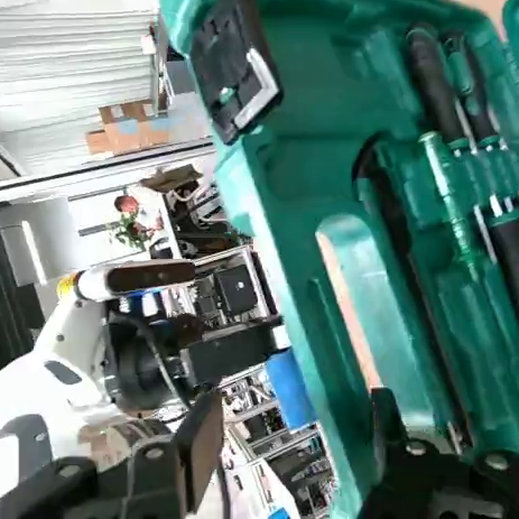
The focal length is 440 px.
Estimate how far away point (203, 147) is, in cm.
121.3
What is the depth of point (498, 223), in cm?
22.6
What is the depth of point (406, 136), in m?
0.213
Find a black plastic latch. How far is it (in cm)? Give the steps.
Location: (237, 76)
Opposite edges: (215, 5), (251, 126)
Span in the image = sqrt((251 - 215)^2 + (126 - 5)^2) = 126 px
Real span: about 4.6 cm
Depth = focal length * real span / span in the image = 440 * 4.6 / 126 = 16.1 cm
